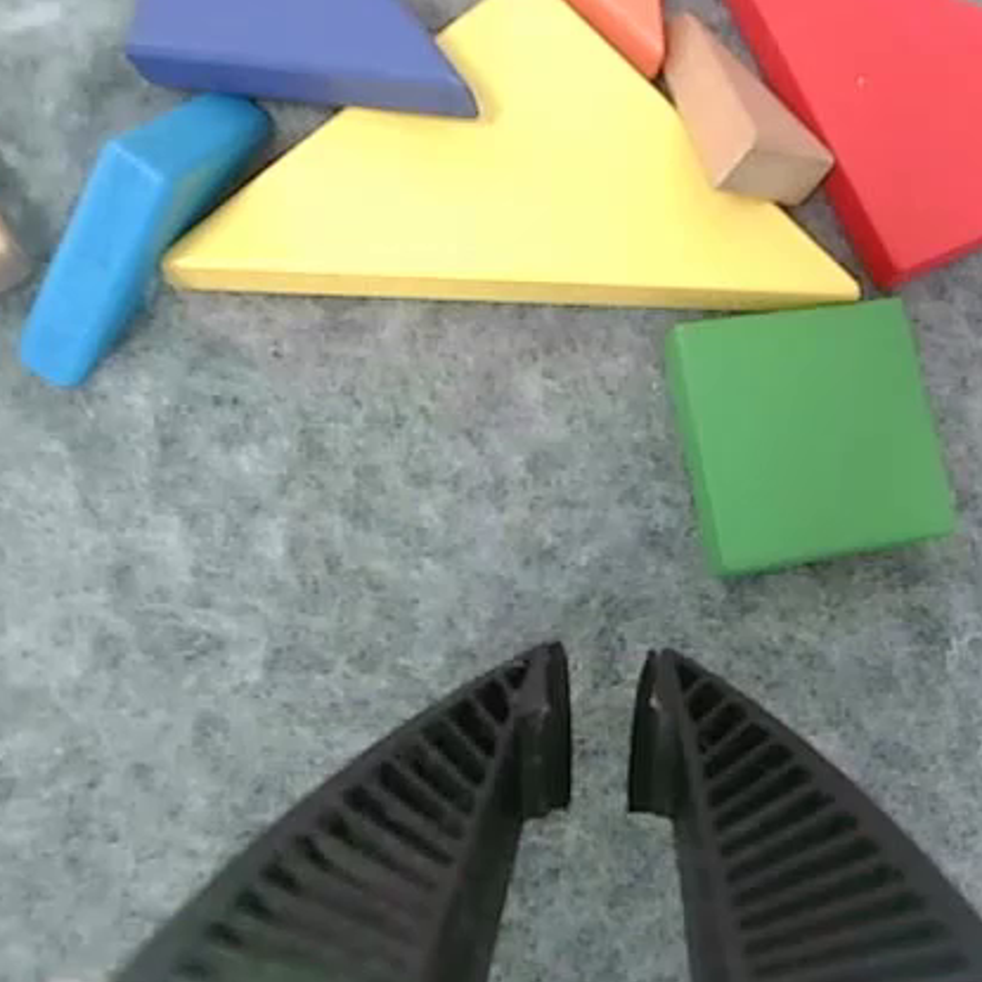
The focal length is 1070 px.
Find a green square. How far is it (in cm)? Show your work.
Pixel: (810, 431)
Edges: (783, 311), (835, 557)
Span in the image = √((835 - 783)² + (557 - 311)²) = 251 px
True span ≈ 3.7 cm
Distance = focal length · true span / span in the image = 1070 · 3.7 / 251 = 15.8 cm
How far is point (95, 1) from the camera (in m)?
0.154
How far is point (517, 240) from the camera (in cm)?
15.5
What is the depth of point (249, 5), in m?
0.145
